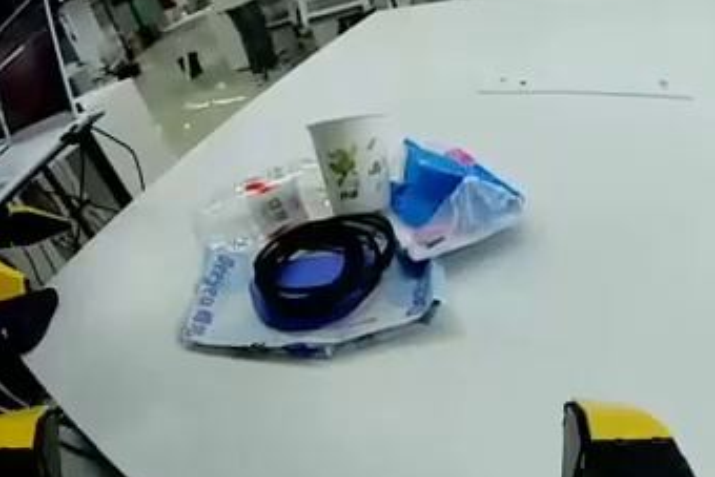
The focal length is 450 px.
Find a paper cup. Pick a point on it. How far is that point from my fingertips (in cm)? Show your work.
Where the fingertips would meet: pixel (342, 406), depth ~ 12.8 cm
Paper cup: pixel (352, 143), depth ~ 35.1 cm
Forward = object depth - fingertip depth = 35.1 - 12.8 = 22.3 cm
Right of the fingertips ~ 2.6 cm
Down from the fingertips ~ -12.0 cm
Total distance = sqrt(forward**2 + right**2 + down**2) = sqrt(22.3**2 + 2.6**2 + (-12.0)**2) = 25.5 cm
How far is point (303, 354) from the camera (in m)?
0.301
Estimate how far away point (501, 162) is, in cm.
39.6
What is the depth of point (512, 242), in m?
0.312
